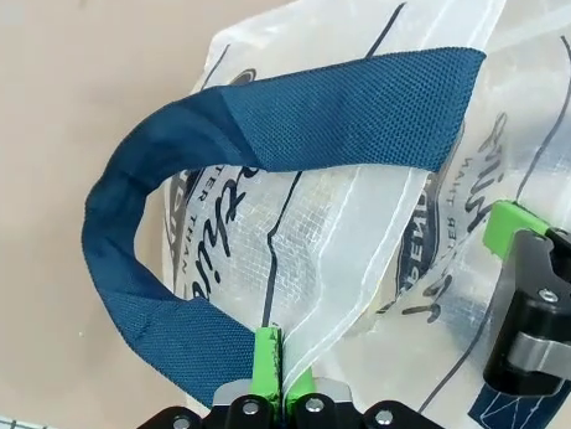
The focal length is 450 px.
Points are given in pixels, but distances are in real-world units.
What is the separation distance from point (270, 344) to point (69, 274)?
295 mm

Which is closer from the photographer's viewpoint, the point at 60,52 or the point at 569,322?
the point at 569,322

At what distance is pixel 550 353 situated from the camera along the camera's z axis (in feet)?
0.289

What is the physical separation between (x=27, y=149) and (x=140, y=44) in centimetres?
13.2

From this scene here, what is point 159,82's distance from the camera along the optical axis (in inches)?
14.20

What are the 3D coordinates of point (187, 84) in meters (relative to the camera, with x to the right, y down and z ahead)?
(-0.083, -0.111, 0.367)

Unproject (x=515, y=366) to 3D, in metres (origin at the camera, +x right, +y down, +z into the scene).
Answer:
(0.054, 0.034, 0.091)

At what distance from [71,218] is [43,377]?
159mm

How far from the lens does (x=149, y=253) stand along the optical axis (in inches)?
14.63

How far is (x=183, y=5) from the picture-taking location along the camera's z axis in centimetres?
35.5

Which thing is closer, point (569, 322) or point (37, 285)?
point (569, 322)

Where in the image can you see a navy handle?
(278, 119)

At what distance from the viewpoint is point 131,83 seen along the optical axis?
35.6 centimetres

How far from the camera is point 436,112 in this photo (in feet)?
0.400

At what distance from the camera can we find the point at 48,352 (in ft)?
1.205

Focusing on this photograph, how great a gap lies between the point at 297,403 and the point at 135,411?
0.354m

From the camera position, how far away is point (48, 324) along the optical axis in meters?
0.365
